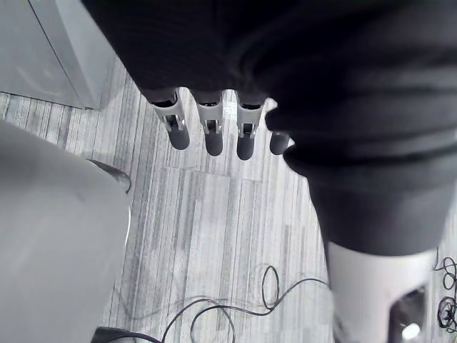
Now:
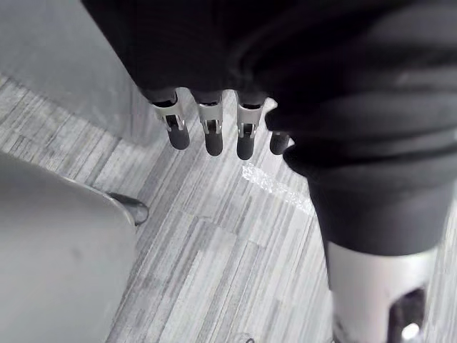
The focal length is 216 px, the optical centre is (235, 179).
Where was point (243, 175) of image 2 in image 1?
hidden
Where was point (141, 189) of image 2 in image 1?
[115, 155]
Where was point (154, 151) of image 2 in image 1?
[112, 112]
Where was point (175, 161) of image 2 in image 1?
[139, 117]
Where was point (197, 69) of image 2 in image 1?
on the gripper
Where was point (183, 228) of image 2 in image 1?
[172, 183]
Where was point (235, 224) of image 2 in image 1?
[224, 167]
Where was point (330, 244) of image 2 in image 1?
on the gripper
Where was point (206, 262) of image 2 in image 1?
[206, 209]
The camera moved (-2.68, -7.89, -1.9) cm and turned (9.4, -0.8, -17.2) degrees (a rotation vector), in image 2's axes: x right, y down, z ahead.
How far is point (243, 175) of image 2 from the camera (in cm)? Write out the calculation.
In image 1: hidden, so can't triangulate
Depth by eye: about 69.1 cm
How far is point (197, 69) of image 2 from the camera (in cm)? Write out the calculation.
In image 1: it moves with the camera, so can't triangulate
Depth by eye: about 7.8 cm
